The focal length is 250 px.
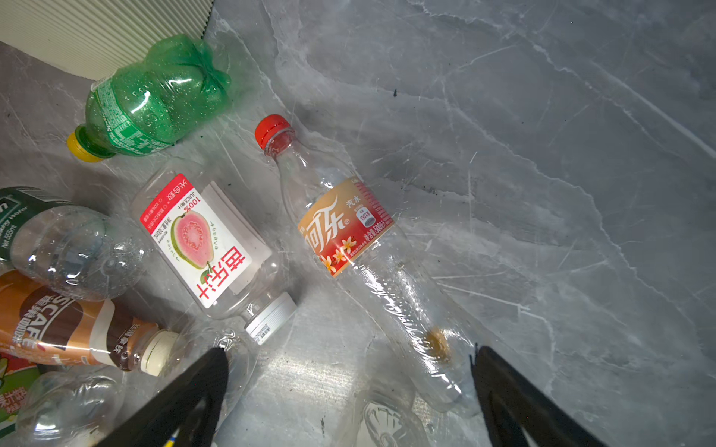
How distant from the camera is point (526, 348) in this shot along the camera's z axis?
0.21 m

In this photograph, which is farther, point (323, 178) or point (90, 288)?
point (90, 288)

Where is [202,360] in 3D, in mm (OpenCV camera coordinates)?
(-50, 45, 85)

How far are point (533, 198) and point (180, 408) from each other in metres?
0.26

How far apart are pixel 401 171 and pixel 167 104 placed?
0.20 meters

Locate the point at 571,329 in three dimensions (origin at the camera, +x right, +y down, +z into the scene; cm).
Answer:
(18.0, 8.6, 20.4)

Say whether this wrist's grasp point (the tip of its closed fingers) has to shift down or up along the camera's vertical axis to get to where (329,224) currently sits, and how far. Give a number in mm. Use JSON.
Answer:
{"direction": "up", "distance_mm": 45}

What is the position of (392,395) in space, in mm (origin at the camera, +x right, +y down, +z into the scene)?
(37, 144, 215)

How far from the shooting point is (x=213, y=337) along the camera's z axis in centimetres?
23.5

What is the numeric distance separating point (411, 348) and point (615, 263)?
181mm

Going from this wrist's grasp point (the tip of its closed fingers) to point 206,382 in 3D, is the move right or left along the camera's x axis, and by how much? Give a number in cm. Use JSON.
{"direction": "left", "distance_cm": 4.6}

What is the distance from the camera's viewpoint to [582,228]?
0.21 metres

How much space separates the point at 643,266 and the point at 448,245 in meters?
0.15

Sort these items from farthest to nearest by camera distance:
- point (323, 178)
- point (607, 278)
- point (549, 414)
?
point (607, 278) > point (323, 178) > point (549, 414)

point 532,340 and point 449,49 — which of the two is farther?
point 449,49

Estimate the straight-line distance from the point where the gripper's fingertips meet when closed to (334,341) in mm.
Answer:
141

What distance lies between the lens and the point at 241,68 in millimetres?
257

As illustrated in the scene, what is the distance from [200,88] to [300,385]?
0.25 meters

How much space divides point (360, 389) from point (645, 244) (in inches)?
10.22

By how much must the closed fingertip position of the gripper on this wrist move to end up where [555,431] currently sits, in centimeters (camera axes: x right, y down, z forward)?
(4.8, -0.4, -3.6)

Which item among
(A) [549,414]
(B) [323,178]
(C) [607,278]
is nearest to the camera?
(A) [549,414]

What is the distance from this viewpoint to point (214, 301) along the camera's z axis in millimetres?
192

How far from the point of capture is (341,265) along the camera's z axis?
17.1cm

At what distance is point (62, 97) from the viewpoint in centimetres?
27.8

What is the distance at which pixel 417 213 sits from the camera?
22.5 centimetres

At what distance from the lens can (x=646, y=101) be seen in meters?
0.21

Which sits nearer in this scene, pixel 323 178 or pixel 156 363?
pixel 323 178
